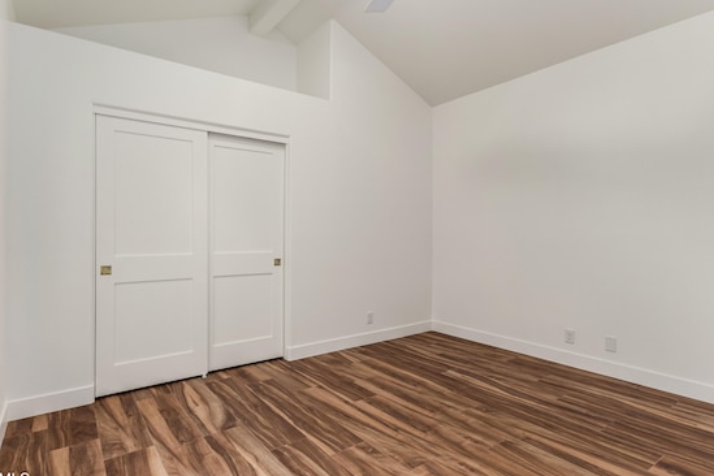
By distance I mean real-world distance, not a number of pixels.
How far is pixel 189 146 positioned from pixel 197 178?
0.86 feet

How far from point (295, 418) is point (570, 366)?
99.3 inches

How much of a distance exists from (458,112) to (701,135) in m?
2.27

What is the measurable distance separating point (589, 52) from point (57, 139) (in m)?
4.18

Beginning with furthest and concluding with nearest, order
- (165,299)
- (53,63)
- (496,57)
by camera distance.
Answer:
(496,57) > (165,299) > (53,63)

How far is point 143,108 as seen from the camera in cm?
300

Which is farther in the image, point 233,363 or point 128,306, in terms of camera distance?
point 233,363

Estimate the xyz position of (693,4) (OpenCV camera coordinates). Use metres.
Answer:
(2.37, -1.64, 2.89)

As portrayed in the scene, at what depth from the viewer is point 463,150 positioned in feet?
15.2

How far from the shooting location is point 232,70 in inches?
166

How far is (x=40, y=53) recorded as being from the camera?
2.61 m

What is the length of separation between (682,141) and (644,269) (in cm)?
100

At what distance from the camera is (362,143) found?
434 cm

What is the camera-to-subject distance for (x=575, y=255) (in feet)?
12.2

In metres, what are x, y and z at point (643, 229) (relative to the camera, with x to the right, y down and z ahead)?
(2.26, -0.07, 3.29)

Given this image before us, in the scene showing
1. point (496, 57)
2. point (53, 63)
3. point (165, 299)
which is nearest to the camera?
point (53, 63)

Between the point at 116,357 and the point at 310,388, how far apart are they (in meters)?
1.42

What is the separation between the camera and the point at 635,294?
334 cm

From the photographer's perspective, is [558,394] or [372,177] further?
[372,177]

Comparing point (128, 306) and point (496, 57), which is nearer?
point (128, 306)

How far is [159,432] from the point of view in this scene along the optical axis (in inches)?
96.5

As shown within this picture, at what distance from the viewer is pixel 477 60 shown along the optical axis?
159 inches

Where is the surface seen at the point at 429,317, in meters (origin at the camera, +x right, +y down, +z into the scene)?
(0.87, 0.96, 5.01)
